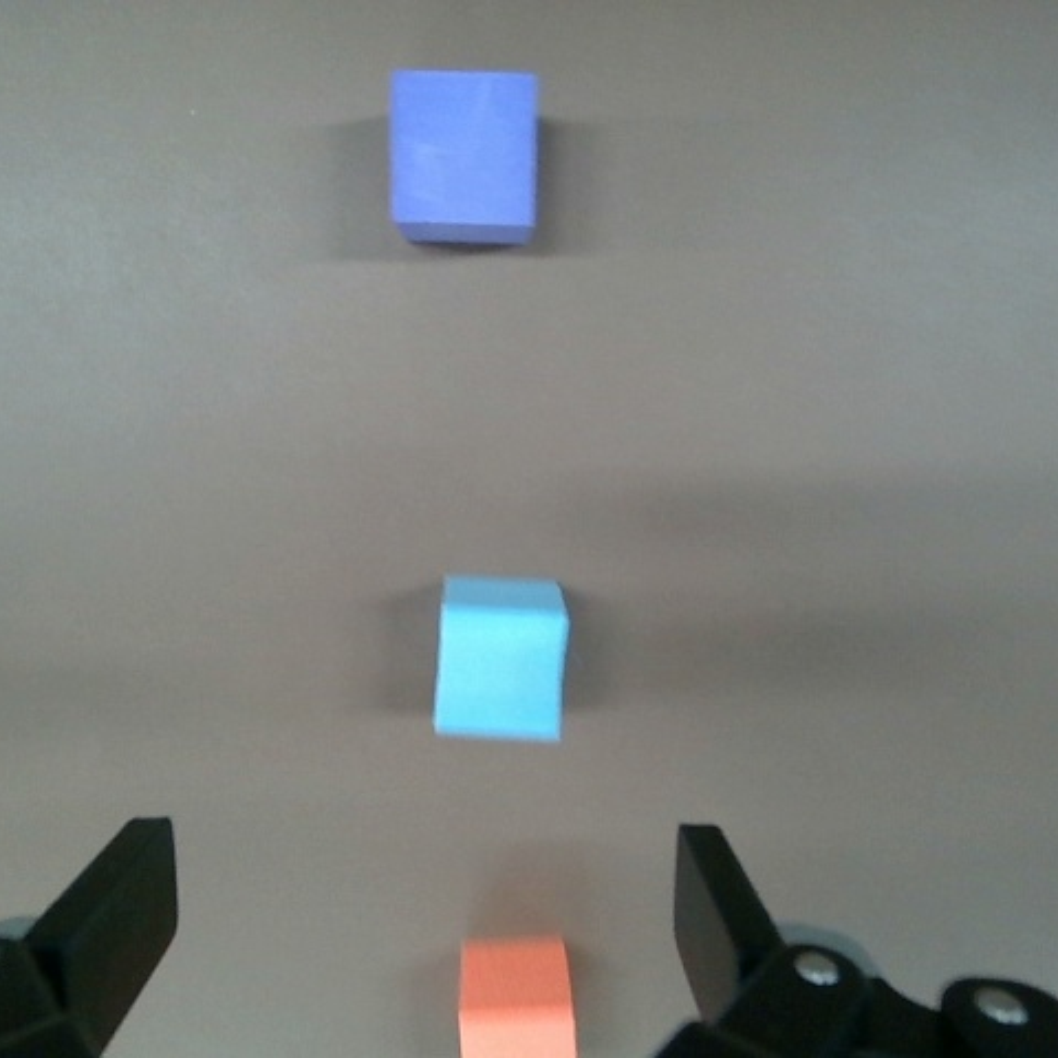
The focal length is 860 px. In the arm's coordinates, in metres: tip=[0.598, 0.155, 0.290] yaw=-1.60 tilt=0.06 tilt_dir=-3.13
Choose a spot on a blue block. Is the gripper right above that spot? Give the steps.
Blue block: pixel (463, 122)
Where the gripper would land: (462, 550)
Gap right in the picture ~ 0.005 m
Gap up in the picture ~ 0.192 m
Picture right, in the arm's axes = (cos(yaw), sin(yaw)) = (cos(-1.60), sin(-1.60)) = (-0.029, -1.000)
Picture up, in the arm's axes = (-sin(yaw), cos(yaw)) = (1.000, -0.029)
Move = gap right * picture right + gap up * picture up = 0.005 * (-0.029, -1.000) + 0.192 * (1.000, -0.029) = (0.192, -0.011) m
Goal = tip + move = (0.598, 0.155) + (0.192, -0.011) = (0.790, 0.144) m
Length of the move = sqrt(0.192**2 + (-0.011)**2) = 0.192 m
Lined up (within 0.02 m)? 0.192 >= 0.02, so no
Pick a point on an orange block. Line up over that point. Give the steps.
Orange block: pixel (516, 992)
Where the gripper would land: (462, 550)
Gap right in the picture ~ 0.025 m
Gap up in the picture ~ -0.239 m
Picture right, in the arm's axes = (cos(yaw), sin(yaw)) = (cos(-1.60), sin(-1.60)) = (-0.029, -1.000)
Picture up, in the arm's axes = (-sin(yaw), cos(yaw)) = (1.000, -0.029)
Move = gap right * picture right + gap up * picture up = 0.025 * (-0.029, -1.000) + (-0.239) * (1.000, -0.029) = (-0.240, -0.018) m
Goal = tip + move = (0.598, 0.155) + (-0.240, -0.018) = (0.358, 0.137) m
Length of the move = sqrt((-0.240)**2 + (-0.018)**2) = 0.241 m
Already lined up (within 0.02 m)? 0.241 >= 0.02, so no
